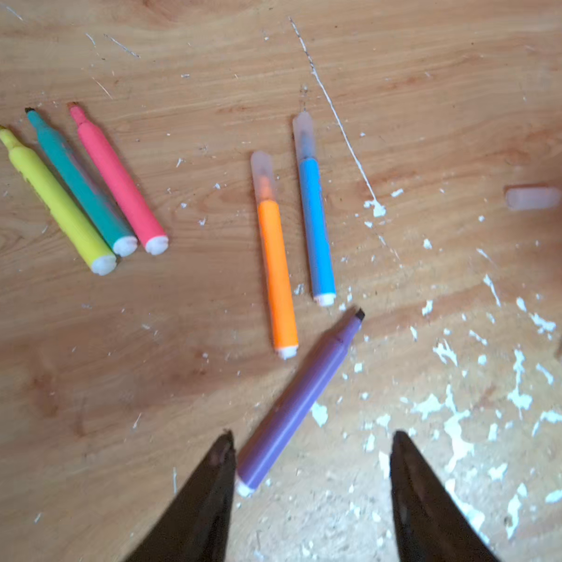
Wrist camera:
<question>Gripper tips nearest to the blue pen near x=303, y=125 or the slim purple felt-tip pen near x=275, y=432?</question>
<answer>the slim purple felt-tip pen</answer>
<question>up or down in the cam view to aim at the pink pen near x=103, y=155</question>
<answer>up</answer>
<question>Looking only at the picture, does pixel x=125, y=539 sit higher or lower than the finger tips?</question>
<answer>lower</answer>
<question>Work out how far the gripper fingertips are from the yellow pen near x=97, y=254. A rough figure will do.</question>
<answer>18 cm</answer>
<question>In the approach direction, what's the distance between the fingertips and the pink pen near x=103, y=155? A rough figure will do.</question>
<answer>16 cm</answer>
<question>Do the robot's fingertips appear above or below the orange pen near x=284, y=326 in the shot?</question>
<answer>below</answer>
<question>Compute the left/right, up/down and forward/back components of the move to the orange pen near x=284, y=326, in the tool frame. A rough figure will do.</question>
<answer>1 cm to the left, then 3 cm down, then 10 cm forward</answer>
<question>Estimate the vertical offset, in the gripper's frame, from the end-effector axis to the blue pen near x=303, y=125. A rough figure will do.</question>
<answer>7 cm up</answer>
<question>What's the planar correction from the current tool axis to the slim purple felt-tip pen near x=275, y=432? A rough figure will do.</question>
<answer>2 cm to the left, then 8 cm down</answer>
